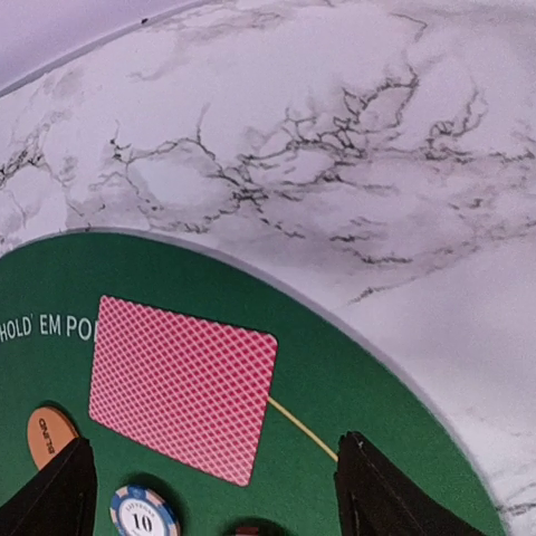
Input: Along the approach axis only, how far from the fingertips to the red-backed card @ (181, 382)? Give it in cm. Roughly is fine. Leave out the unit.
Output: 6
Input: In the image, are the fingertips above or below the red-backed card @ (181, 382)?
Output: below
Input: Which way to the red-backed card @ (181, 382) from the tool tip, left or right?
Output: left
